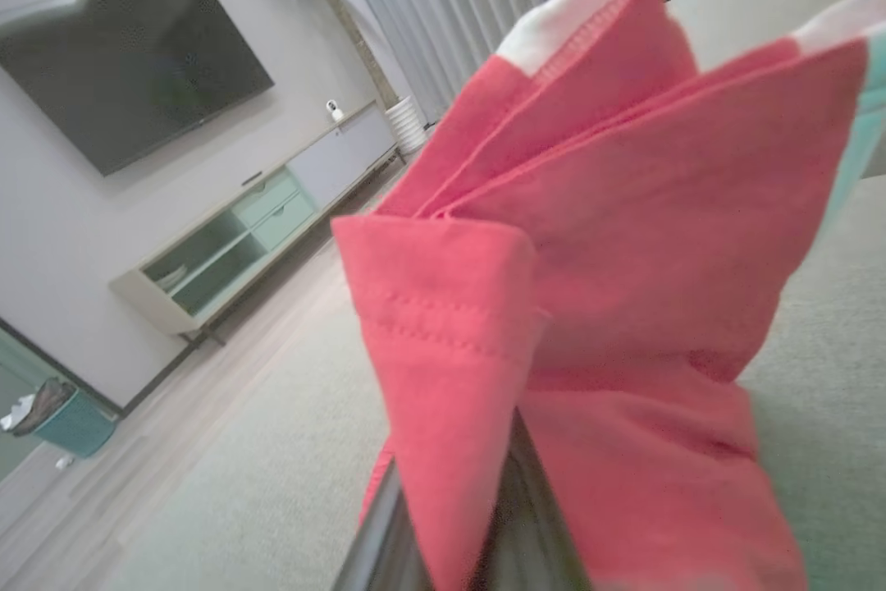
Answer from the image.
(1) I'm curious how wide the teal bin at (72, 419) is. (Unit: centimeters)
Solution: I'd estimate 25.6 cm.
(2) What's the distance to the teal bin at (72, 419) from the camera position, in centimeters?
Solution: Roughly 168.0 cm from the viewpoint.
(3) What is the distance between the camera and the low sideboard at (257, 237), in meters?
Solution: That's 2.133 m.
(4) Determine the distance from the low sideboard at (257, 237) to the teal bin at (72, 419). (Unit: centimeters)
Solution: It's about 114.7 cm.
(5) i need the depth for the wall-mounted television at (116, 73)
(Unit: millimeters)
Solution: I'd estimate 1888 mm.
